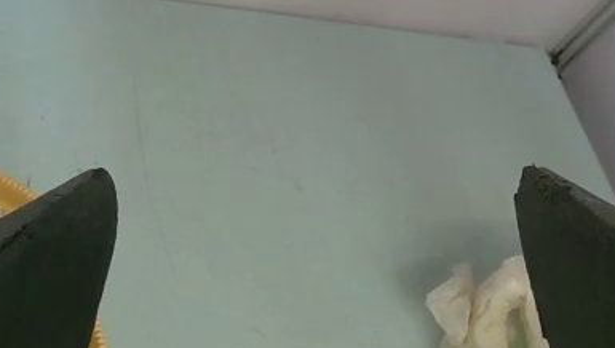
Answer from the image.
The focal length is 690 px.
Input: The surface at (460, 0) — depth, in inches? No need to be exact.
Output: 39
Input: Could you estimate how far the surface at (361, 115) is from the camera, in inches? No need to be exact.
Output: 34
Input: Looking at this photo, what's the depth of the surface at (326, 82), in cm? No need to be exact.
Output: 88
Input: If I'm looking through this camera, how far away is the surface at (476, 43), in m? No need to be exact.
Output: 1.05
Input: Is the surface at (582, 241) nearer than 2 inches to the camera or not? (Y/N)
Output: N.
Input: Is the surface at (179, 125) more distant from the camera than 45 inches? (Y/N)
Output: N.
